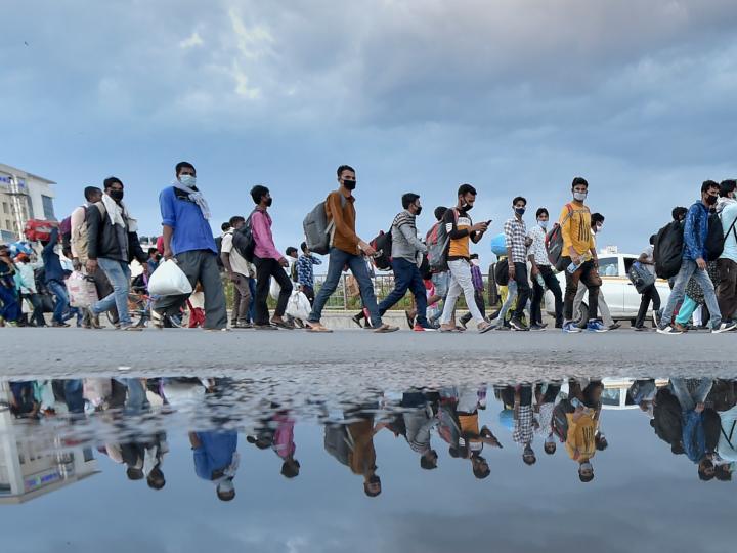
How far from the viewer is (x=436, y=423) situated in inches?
77.4

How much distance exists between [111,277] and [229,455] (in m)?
7.12

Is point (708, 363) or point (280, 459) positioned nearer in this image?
point (280, 459)

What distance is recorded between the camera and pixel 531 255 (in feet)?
31.3

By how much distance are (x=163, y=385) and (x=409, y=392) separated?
4.10 feet

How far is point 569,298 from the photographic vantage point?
28.8ft

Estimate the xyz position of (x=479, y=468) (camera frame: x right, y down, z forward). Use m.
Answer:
(0.26, 0.44, 1.42)

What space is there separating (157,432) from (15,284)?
471 inches

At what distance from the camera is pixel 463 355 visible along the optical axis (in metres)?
4.60

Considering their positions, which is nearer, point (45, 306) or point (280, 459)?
point (280, 459)

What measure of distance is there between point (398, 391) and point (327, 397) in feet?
1.12

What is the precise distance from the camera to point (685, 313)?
880 cm

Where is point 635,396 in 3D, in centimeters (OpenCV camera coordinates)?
(112, 51, 258)

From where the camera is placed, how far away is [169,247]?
7082 mm

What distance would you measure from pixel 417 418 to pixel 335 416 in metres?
0.28

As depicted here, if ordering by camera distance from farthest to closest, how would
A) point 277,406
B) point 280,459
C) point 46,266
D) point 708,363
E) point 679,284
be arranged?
point 46,266
point 679,284
point 708,363
point 277,406
point 280,459

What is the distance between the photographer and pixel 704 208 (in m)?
7.66

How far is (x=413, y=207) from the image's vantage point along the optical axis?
8.18m

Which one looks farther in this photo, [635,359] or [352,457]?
[635,359]

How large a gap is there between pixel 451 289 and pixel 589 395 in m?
5.92

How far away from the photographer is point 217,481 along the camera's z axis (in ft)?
4.39

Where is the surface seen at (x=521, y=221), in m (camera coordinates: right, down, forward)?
(2.28, -0.82, 9.15)

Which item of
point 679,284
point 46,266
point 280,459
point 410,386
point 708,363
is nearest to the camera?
point 280,459
